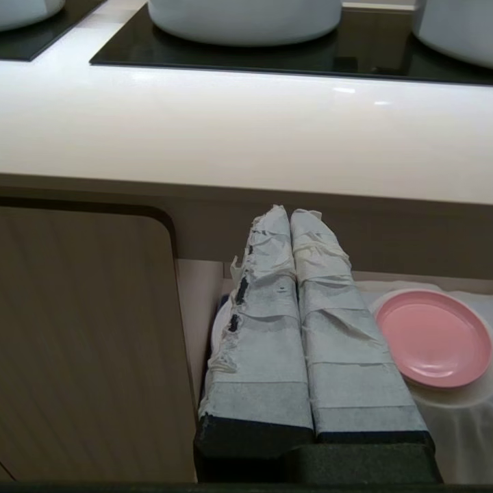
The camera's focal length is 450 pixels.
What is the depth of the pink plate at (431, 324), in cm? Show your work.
Actual size ≈ 19.3 cm
Opposite edges: (415, 290), (460, 385)
Size in the image = √((460 - 415)² + (385 - 290)²) = 105 px
Distance from the camera = focal length × actual size / size in the image = 450 × 19.3 / 105 = 82.7 cm
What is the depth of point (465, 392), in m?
0.736
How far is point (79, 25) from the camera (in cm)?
75.1
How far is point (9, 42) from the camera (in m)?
0.683
